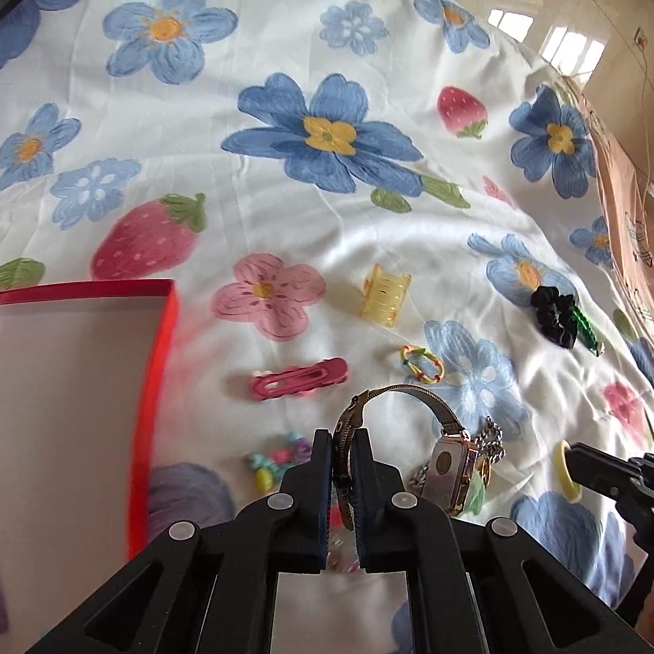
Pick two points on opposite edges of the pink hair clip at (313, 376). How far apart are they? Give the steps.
True size ≈ 5.9 cm
Endpoints: (250, 389), (347, 370)
Size in pixels = √((347 - 250)² + (389 - 370)²) = 99 px
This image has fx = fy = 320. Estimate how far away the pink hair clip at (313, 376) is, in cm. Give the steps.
Distance from the camera = focal length × true size / size in pixels = 320 × 5.9 / 99 = 19.1 cm
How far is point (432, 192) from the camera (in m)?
0.38
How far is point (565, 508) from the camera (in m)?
0.17
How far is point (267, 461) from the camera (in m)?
0.16
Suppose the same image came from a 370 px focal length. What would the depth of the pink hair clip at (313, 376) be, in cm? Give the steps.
Distance from the camera = focal length × true size / size in pixels = 370 × 5.9 / 99 = 22.1 cm
